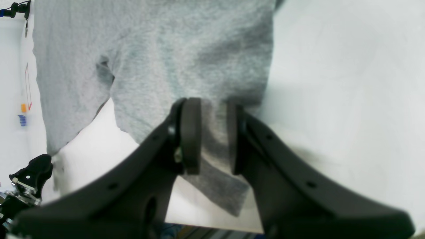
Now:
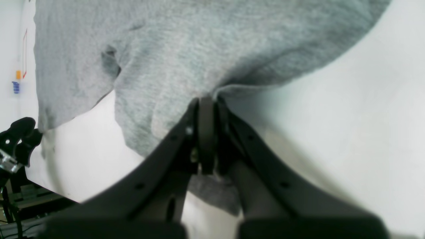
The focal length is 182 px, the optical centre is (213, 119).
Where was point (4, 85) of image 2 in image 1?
[9, 118]
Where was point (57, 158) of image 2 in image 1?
[67, 176]
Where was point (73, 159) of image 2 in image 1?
[81, 172]
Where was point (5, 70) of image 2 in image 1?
[11, 105]
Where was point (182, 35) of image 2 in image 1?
[160, 33]
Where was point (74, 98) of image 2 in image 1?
[77, 114]
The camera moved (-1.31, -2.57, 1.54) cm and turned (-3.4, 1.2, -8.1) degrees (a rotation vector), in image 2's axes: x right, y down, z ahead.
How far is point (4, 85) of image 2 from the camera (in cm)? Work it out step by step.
In image 1: (9, 118)
Lens distortion: too large to triangulate
Depth by eye ≈ 68.7 cm
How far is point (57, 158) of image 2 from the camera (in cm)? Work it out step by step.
In image 1: (67, 176)
Lens distortion: small
Without the rotation = (67, 176) rotated by (3.4, -1.2, 8.1) degrees = (57, 144)
Shift in y = 144 − 158 = -14 px
Pixels from centre = 144 − 119 = 25 px
Depth = (focal length × move down − pixels from centre × move ahead) / shift = (182 × (-2.57) − 25 × 1.54) / (-14) = (-467.74 − 38.5) / (-14) = -506.24 / (-14) = 36.2 cm
